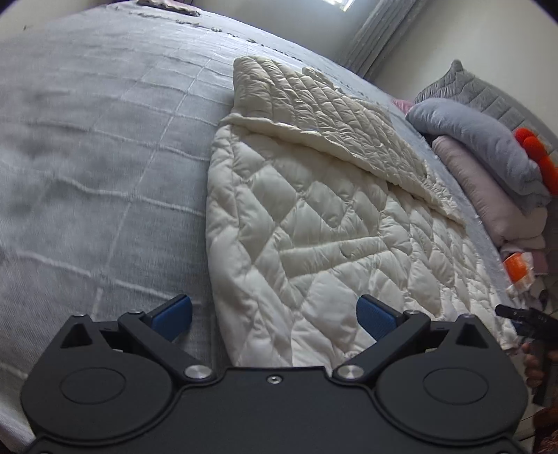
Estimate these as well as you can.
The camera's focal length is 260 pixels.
- Say the depth of the grey bedspread seen at (x=105, y=157). Use centimetres. A rough figure will do.
- Roughly 17 cm from the viewpoint.
- Find the depth of the cream quilted coat seen at (x=314, y=224). Use centimetres. A rough figure will do.
- It's about 21 cm away.
- distance from camera to point (x=424, y=271) (centimetres)? A rough figure will do.
- Maybe 24 cm.
- Do you think point (x=102, y=96) or point (x=401, y=62) is closer to the camera?
- Point (x=102, y=96), I think.
- Does point (x=200, y=66) or point (x=228, y=43) sit farther from the camera?
- I'd go with point (x=228, y=43).
- distance from the cream quilted coat seen at (x=314, y=224) to the grey bedspread seen at (x=105, y=157) (centimetres)? A rough figure will do.
- They're about 18 cm apart.
- Which is closer: point (x=176, y=58), point (x=236, y=432)?
- Point (x=236, y=432), it seems.
- How distant is point (x=176, y=58) from point (x=401, y=62) (centimetres)? A rough figure will do.
- 255 cm or so.
